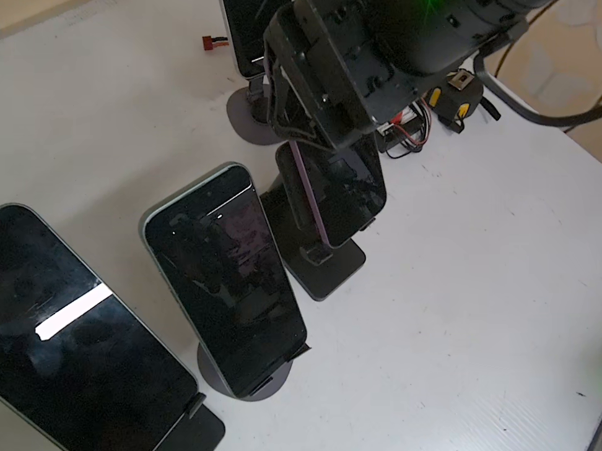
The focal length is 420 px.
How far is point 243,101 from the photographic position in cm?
48.9

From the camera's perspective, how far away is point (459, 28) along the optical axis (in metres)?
0.170

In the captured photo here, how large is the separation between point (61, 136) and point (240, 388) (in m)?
0.313

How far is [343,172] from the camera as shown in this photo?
320 mm

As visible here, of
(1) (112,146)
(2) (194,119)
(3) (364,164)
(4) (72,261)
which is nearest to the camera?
(4) (72,261)

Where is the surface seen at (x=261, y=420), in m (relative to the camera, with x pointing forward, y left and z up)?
(0.330, 0.032, -0.152)

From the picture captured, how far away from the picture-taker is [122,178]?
42.1 centimetres

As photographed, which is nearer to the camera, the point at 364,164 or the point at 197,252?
the point at 197,252

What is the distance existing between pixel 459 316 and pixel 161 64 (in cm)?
42.0

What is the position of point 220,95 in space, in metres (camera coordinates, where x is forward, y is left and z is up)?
(0.492, 0.091, 0.137)

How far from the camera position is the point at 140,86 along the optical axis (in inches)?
18.92

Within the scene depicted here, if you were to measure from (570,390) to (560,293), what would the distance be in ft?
0.318

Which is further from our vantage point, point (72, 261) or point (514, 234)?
point (514, 234)

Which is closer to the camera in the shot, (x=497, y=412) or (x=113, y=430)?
(x=113, y=430)

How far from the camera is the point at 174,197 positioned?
226 millimetres

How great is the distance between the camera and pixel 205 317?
0.823 feet

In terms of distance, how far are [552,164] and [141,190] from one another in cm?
48.6

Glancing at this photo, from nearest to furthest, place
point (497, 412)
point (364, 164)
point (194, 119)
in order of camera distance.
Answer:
1. point (364, 164)
2. point (497, 412)
3. point (194, 119)

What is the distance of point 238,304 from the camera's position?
0.866 ft

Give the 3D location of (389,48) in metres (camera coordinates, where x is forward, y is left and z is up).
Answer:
(0.197, -0.041, 0.075)

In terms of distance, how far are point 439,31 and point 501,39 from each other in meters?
0.028

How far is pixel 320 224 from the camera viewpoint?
321mm

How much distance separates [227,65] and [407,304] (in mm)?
335
